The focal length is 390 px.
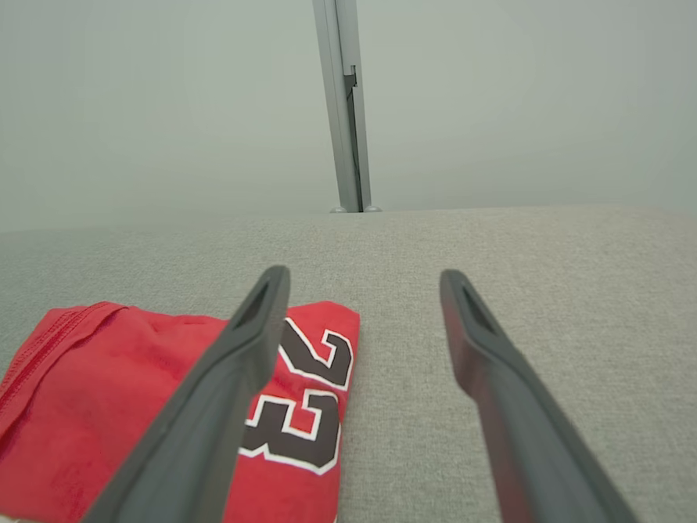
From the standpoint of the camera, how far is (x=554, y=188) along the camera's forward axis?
676mm

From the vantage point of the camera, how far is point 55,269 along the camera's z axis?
1.346ft

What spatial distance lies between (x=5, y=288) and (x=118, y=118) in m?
0.48

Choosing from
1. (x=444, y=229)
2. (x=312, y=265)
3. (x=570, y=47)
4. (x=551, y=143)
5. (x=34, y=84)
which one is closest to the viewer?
(x=312, y=265)

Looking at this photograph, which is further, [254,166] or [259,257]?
[254,166]

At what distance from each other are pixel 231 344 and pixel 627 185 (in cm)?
79.1

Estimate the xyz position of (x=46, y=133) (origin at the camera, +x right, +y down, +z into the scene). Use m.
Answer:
(-0.615, -0.261, 0.783)

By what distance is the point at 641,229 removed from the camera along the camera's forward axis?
367 mm

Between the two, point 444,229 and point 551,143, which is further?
point 551,143

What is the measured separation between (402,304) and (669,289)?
210 mm

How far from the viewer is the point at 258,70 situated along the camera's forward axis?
65.2cm

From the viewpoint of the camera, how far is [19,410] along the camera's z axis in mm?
207

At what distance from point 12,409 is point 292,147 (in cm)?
59.4

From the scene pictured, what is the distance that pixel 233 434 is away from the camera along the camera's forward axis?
6.9cm

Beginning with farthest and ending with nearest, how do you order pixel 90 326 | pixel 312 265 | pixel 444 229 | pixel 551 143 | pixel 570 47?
pixel 551 143 → pixel 570 47 → pixel 444 229 → pixel 312 265 → pixel 90 326

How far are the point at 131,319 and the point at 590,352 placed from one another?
0.30 m

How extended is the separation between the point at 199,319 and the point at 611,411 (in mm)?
270

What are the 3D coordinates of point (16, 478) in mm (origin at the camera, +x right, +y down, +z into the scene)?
(-162, 106, 186)

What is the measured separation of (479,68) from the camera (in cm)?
59.4

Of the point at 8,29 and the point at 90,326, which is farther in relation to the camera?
the point at 8,29

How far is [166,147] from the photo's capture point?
75.8 cm

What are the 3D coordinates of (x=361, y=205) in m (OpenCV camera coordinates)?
(0.027, -0.116, 0.779)

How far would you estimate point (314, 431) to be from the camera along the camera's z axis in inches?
7.28
